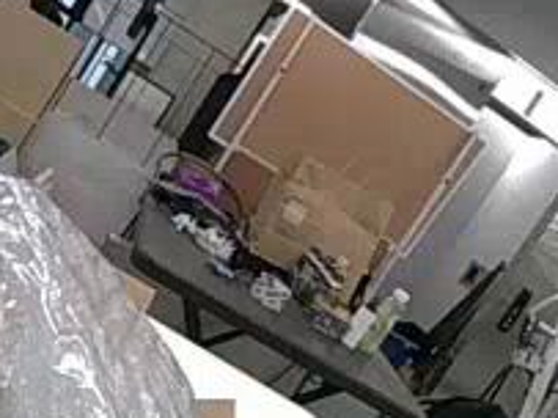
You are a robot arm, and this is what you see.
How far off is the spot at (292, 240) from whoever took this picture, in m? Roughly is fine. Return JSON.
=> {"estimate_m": 1.83}
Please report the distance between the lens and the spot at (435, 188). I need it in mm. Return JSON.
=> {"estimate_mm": 3763}
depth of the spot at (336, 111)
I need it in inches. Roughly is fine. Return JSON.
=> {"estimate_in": 139}
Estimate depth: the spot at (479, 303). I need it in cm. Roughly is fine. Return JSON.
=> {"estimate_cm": 447}
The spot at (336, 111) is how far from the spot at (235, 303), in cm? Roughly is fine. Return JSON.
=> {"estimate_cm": 242}
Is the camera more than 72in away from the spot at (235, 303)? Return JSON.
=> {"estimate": false}
